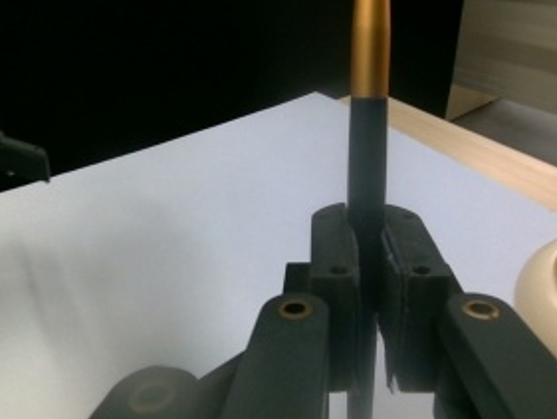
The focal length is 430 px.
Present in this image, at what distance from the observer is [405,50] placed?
45.78 inches

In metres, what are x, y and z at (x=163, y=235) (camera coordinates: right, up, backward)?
(-0.106, -0.024, -0.418)

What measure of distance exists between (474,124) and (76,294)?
6.344 feet

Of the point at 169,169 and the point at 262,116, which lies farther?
the point at 262,116

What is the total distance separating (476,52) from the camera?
1553 millimetres

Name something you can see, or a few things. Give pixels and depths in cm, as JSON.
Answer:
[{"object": "brush", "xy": [367, 126], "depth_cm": 8.3}]

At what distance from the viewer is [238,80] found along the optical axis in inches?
35.70

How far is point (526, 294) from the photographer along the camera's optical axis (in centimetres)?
18.4

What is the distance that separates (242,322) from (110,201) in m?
0.243

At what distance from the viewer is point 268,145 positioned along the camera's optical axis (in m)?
0.538

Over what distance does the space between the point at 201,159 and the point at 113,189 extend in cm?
10.2

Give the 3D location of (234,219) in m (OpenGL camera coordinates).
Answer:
(-0.040, -0.010, -0.421)

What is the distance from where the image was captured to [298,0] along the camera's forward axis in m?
0.903

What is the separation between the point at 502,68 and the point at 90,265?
1.570 metres

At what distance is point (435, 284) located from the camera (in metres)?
0.065

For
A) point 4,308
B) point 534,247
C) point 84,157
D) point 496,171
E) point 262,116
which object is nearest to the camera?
point 534,247

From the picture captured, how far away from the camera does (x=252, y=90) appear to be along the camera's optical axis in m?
0.936

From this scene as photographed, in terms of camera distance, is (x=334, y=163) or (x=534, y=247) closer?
(x=534, y=247)
